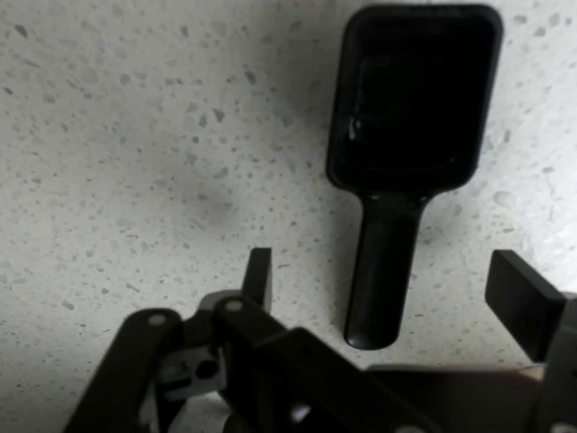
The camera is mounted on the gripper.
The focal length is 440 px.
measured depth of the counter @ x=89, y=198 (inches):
6.6
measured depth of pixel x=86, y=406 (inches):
3.3
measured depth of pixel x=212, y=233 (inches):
6.8
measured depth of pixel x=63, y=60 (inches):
5.5
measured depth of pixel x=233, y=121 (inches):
5.8
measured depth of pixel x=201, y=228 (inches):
6.8
